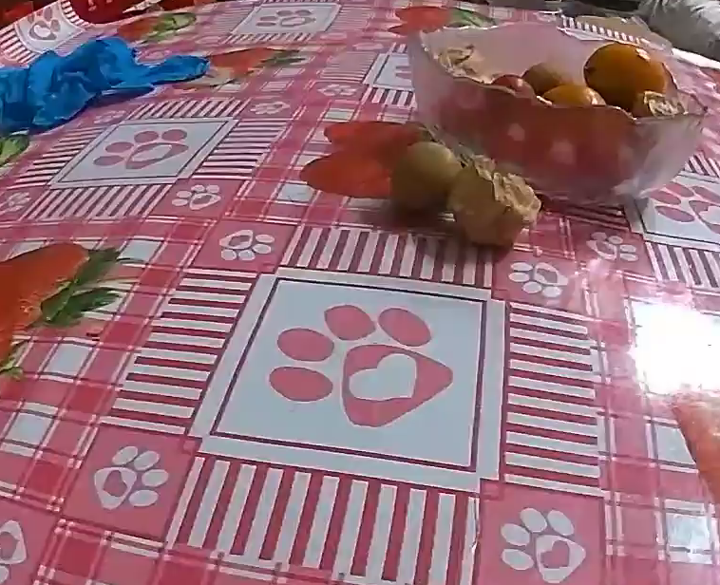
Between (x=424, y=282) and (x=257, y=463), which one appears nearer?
(x=257, y=463)

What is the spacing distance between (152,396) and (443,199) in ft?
0.378

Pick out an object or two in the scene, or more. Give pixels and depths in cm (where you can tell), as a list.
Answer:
- red checked tablecloth (362, 358): 15.8 cm
- clear glass bowl (562, 155)

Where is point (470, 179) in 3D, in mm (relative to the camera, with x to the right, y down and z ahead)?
(35, -38, 188)

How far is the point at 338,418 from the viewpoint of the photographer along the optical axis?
143mm

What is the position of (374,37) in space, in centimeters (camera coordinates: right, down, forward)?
(1.0, -19.0, 40.3)

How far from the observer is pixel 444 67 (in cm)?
21.0

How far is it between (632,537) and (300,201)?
16.2 cm

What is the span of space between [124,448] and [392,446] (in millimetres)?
68

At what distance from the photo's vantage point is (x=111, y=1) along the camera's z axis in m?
1.838

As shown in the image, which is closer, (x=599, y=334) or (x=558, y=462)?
(x=558, y=462)

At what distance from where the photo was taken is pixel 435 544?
0.381 feet

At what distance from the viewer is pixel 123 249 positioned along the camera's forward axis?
0.203 metres

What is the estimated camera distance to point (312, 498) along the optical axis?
0.125m

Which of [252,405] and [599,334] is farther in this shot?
[599,334]

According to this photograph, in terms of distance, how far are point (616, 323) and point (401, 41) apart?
29.9cm

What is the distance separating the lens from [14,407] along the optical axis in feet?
0.484

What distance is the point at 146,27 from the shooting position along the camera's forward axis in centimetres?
47.5
